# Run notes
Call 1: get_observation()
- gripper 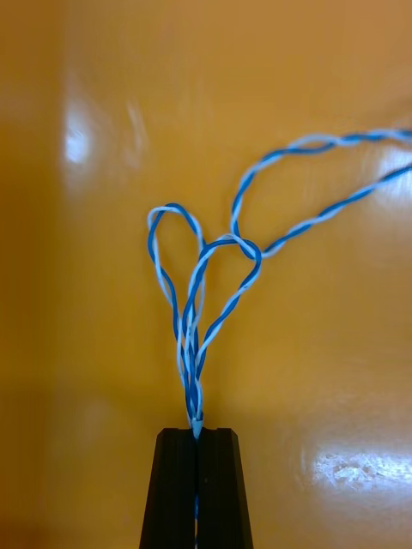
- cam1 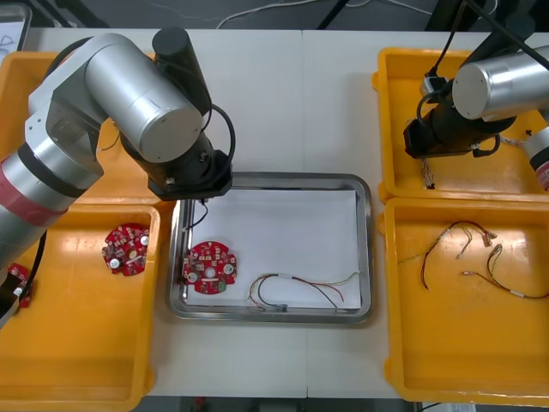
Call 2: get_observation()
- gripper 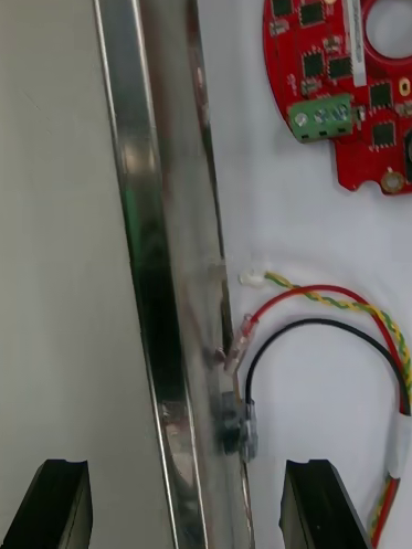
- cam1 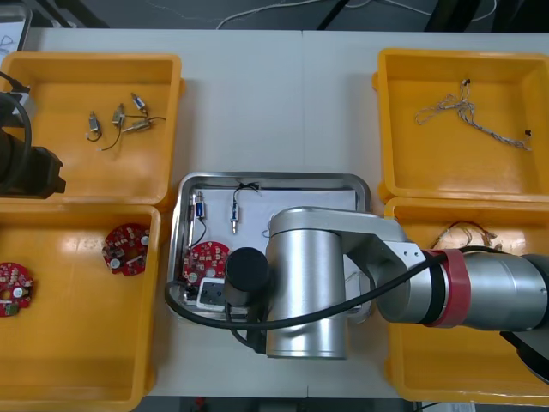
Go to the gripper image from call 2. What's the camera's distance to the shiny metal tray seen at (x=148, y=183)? Roughly 0.107 metres
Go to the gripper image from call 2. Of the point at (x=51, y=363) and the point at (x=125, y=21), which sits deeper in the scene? The point at (x=51, y=363)
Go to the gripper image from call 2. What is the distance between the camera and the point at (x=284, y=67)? Roughly 0.123 metres
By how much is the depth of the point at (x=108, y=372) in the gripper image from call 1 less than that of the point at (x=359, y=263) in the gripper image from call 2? 0.029 metres
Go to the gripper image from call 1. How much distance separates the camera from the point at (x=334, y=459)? Roughly 0.114 metres
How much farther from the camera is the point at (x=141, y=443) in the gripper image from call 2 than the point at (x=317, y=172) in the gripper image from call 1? 0.071 metres
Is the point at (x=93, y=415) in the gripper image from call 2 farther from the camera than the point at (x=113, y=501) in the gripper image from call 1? Yep
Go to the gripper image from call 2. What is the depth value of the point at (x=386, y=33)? Roughly 0.117 metres
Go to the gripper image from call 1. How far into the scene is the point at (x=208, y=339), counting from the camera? Roughly 0.104 metres
